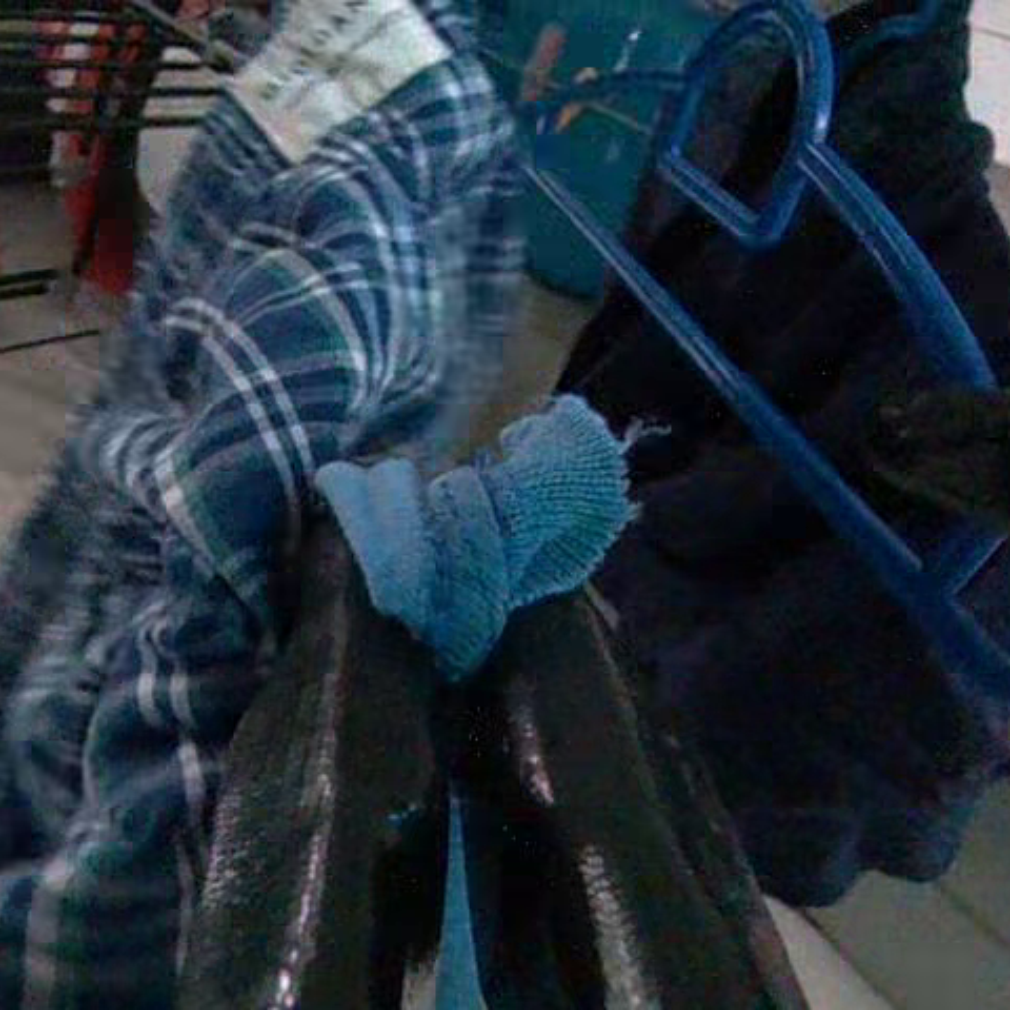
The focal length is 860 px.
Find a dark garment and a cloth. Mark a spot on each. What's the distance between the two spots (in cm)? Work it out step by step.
Dark garment: at (853, 752), depth ≈ 35.6 cm
Cloth: at (501, 535), depth ≈ 7.0 cm
Offset in the image plane ≈ 21.4 cm
Depth offset = 35.6 − 7.0 = 28.6 cm
Straight-line distance = √(offset in the image plane² + depth offset²) = √(21.4² + 28.6²) = 35.7 cm
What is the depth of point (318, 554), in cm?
7.2
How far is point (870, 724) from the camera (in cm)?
34.8
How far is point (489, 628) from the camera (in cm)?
6.7
